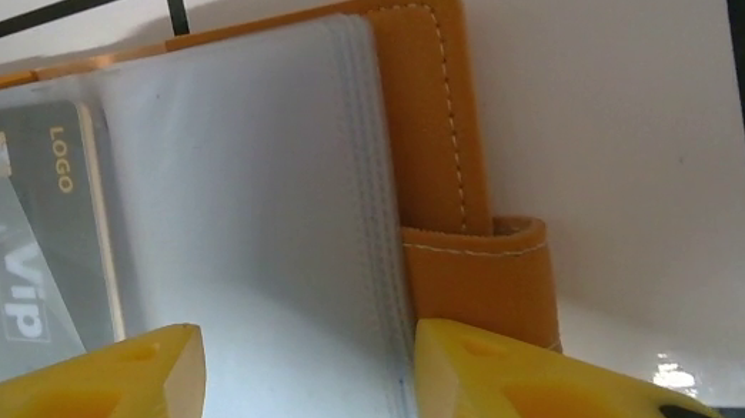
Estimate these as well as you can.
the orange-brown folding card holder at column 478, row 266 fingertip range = 31 millimetres
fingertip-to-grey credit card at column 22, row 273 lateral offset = left: 69 millimetres
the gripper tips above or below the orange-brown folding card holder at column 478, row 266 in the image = below
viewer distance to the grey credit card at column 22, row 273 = 135 millimetres
